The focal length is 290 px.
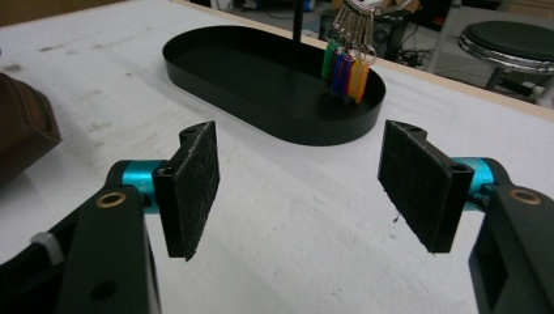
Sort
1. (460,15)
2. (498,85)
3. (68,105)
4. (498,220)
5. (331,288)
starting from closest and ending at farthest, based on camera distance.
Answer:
1. (498,220)
2. (331,288)
3. (68,105)
4. (460,15)
5. (498,85)

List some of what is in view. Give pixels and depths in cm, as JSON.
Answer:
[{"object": "pouch", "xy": [22, 131], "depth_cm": 20.1}]

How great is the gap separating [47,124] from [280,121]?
0.632ft

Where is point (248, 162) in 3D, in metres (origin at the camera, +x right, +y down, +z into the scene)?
(-0.025, 0.006, 0.257)

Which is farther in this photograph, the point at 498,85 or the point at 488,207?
the point at 498,85

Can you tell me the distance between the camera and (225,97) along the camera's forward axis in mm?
300

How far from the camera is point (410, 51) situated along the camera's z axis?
1918 mm

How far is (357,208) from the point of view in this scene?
0.222 m

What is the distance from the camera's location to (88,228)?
60 millimetres

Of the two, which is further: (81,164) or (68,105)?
(68,105)

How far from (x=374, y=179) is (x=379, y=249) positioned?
0.219ft

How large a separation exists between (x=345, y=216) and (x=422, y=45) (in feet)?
7.996

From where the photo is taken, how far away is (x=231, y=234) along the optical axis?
0.203 m

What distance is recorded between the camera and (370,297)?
0.568ft

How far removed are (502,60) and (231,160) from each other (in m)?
0.936

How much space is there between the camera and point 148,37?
47.0 cm

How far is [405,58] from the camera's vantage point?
1902 mm

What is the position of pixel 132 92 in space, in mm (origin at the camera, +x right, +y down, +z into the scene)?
(-174, -77, 340)
